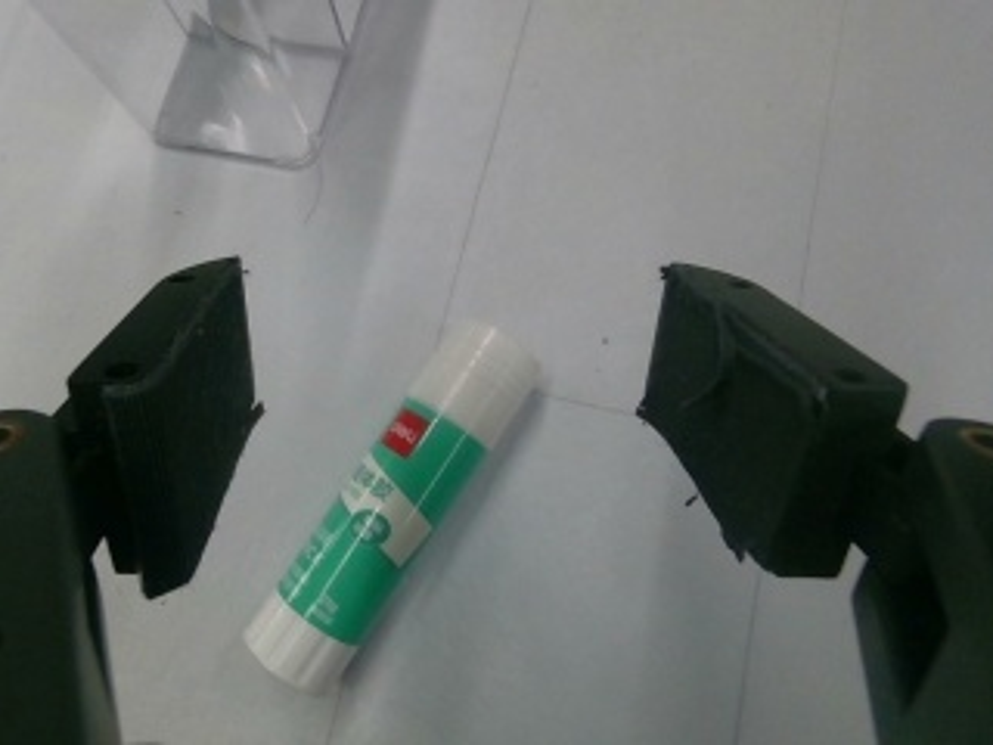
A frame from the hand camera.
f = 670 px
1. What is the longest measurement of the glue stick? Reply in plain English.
It measures roughly 4in.
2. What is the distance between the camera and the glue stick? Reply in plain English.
6in from the camera.
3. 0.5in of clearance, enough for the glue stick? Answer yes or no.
no
